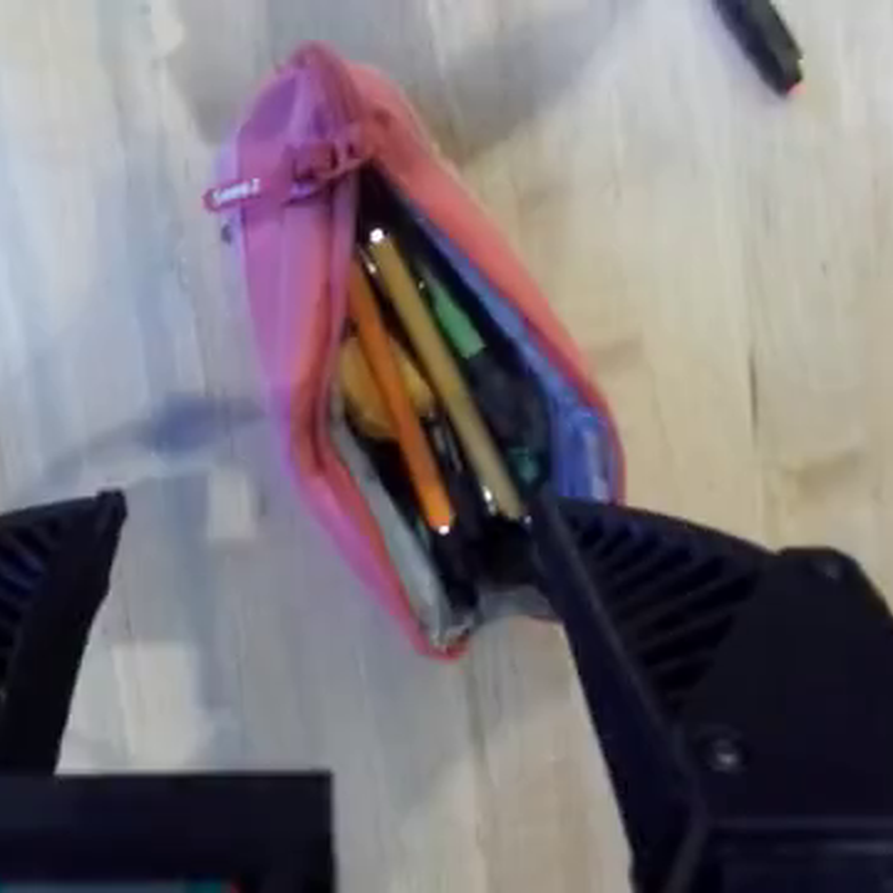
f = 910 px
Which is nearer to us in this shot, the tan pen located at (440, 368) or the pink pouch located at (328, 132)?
The pink pouch.
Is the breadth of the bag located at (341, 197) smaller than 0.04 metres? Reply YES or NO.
NO.
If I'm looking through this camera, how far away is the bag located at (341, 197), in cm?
About 27.8 centimetres.
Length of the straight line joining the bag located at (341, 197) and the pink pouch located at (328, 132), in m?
About 0.020 metres.
